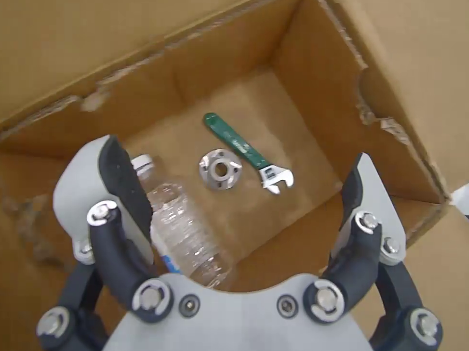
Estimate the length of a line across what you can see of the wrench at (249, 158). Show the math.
Physical span: about 15.3 cm
Edge pixels: (204, 123), (288, 188)
Span in pixels = sqrt((288 - 204)^2 + (188 - 123)^2) = 106 px
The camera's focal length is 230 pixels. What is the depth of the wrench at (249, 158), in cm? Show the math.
Depth = focal length * physical span / span in pixels = 230 * 15.3 / 106 = 33.2 cm
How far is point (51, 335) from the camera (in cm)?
6.0
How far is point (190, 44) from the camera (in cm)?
18.3
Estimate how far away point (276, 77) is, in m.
0.351
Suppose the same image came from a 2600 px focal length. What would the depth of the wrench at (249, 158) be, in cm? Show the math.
Depth = focal length * physical span / span in pixels = 2600 * 15.3 / 106 = 375.3 cm
